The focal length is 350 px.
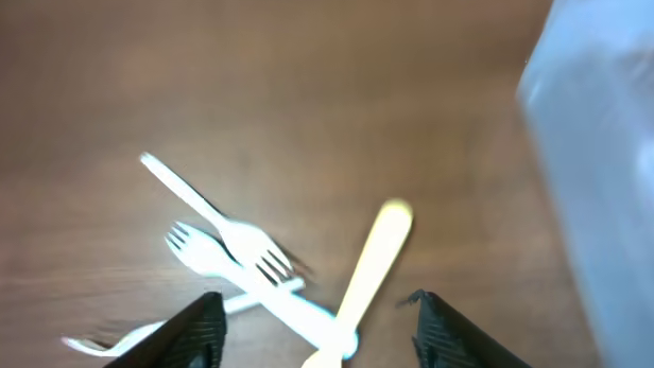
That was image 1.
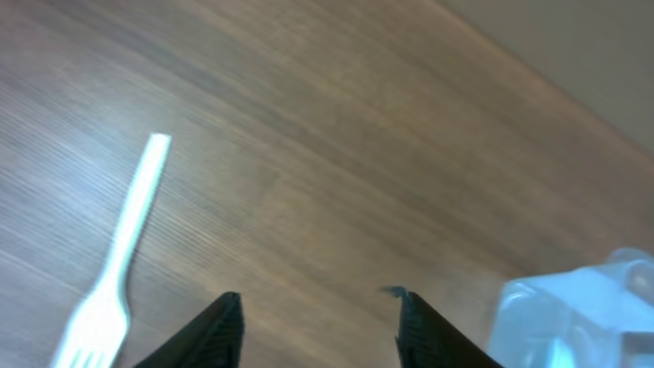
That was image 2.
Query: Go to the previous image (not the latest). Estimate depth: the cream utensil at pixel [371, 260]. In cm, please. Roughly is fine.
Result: 23
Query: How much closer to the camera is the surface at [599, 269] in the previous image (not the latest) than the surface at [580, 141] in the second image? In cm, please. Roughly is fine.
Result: 18
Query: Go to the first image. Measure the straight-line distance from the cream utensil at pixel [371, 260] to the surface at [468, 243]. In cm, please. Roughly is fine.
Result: 6
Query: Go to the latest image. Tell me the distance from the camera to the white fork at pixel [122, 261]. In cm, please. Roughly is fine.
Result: 21
